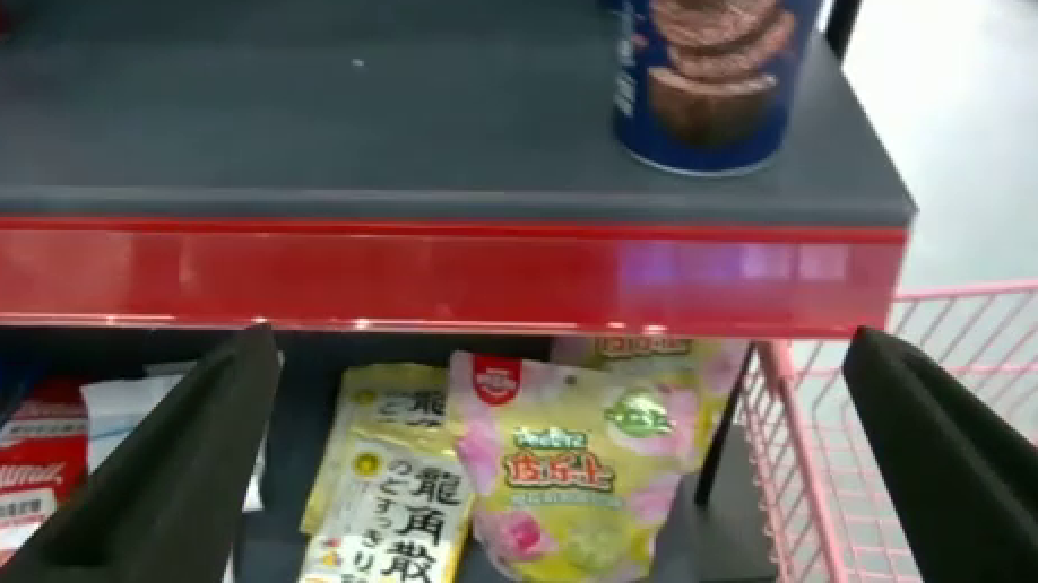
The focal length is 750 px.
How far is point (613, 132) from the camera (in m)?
0.28
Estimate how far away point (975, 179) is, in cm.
191.1
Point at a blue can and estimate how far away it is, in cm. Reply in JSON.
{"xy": [718, 23], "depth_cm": 22.2}
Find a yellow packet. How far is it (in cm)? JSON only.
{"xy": [381, 557], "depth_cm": 59.7}
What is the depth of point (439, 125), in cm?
28.8
